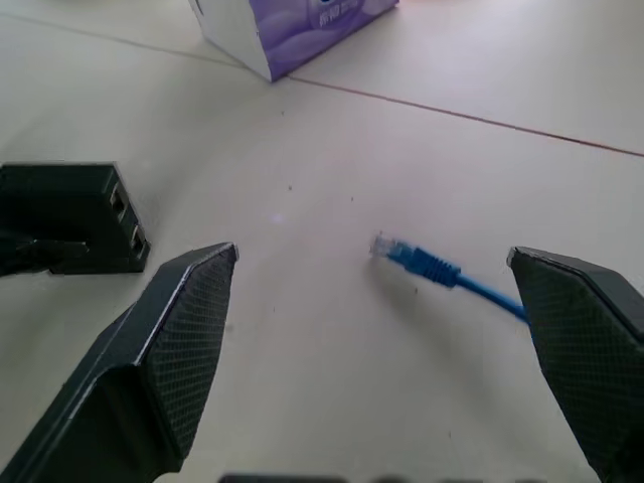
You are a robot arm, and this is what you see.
For this image, determine the depth of the spot at pixel (134, 406).
~6.0 cm.
Distance of the spot at pixel (156, 230) relative to the spot at pixel (457, 416)?
~16.6 cm.
distance camera the spot at pixel (161, 328)
~6.2 cm.
Tell me how far into the scene the spot at pixel (95, 246) sits, measured from the camera.
~18.2 cm.
Estimate how far from the lens the spot at pixel (457, 416) is.
~13.2 cm.
Compute the norm of the vector from the spot at pixel (134, 406) to the spot at pixel (206, 324).
~2.3 cm.
